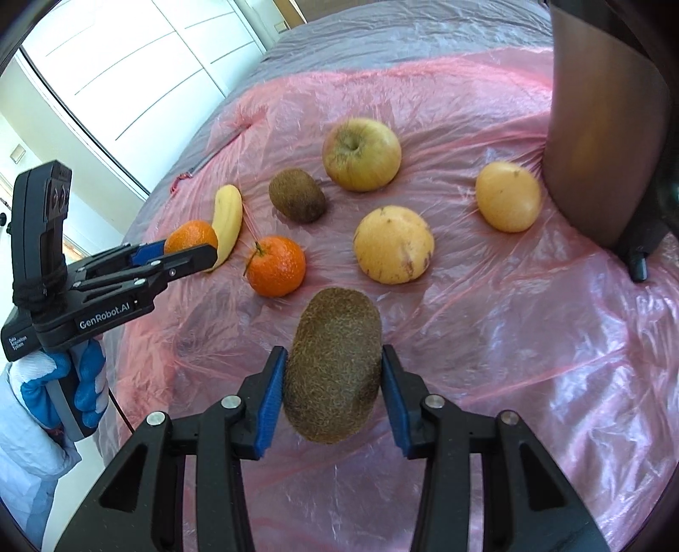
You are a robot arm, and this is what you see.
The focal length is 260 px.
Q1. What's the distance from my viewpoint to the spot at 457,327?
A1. 12.8 cm

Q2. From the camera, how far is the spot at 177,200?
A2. 35.6 cm

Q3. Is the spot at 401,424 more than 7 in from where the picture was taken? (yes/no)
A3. no

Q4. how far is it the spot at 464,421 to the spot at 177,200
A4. 44.7 cm

